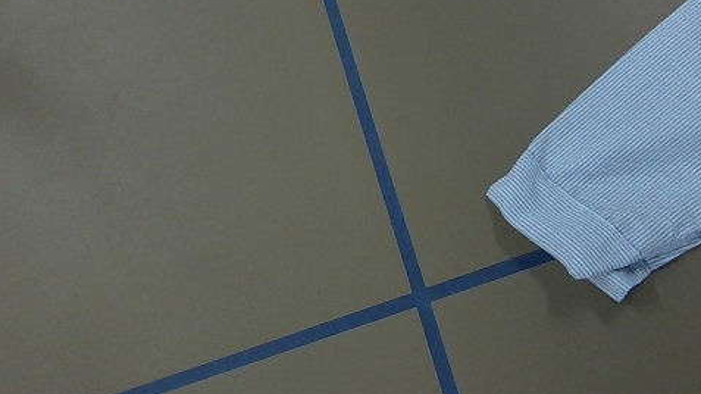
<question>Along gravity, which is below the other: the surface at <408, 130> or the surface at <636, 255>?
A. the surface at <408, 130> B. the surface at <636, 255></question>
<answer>A</answer>
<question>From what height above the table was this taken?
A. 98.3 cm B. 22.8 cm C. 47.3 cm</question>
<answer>C</answer>
